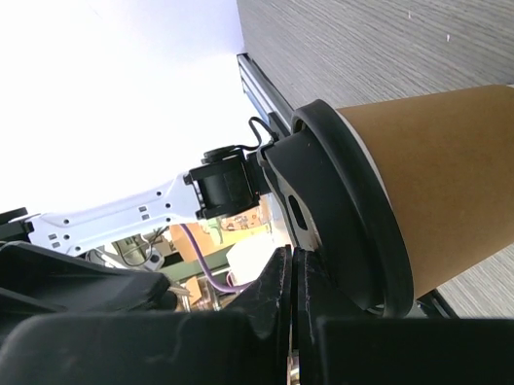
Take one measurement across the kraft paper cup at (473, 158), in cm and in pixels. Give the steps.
Physical span ≈ 5.9 cm
Edge pixels: (446, 92), (509, 243)
Span in the image = √((509 − 446)² + (243 − 92)²) = 164 px
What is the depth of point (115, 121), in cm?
72.7
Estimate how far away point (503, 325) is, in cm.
3.4
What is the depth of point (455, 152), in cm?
11.7
